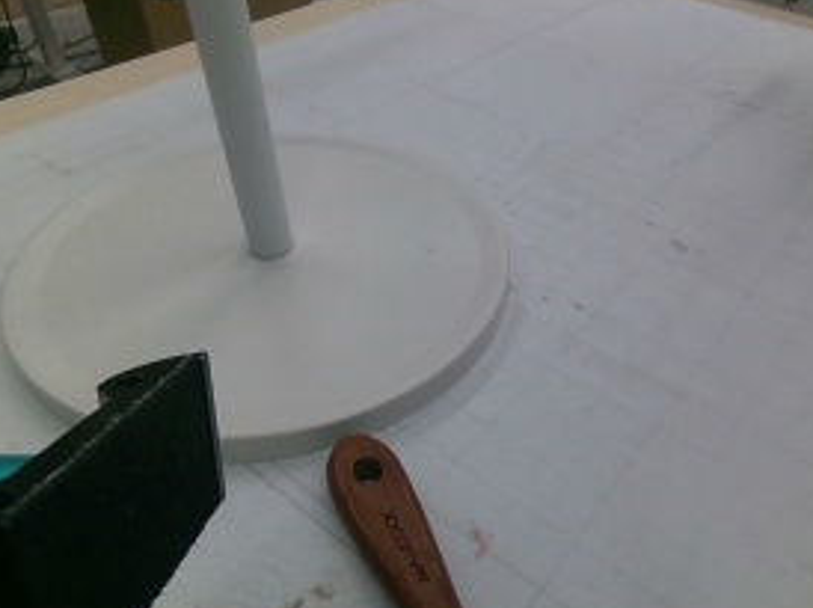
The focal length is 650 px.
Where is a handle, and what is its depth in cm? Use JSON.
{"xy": [369, 484], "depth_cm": 19.5}
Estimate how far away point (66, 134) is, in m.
0.361
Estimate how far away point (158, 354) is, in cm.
23.1
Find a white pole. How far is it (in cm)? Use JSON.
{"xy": [238, 99], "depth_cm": 22.7}
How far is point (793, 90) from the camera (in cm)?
46.0
